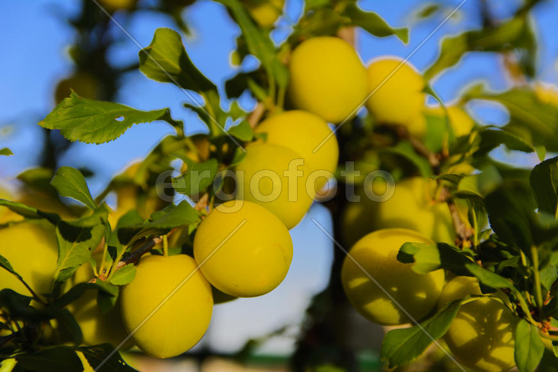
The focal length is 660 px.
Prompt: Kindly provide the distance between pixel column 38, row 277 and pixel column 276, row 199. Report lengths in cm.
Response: 8.7

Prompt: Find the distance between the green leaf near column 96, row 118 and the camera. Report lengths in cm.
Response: 23.1

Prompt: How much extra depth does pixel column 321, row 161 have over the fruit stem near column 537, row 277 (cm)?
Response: 5.4

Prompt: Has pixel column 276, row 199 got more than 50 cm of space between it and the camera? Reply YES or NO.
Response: NO.

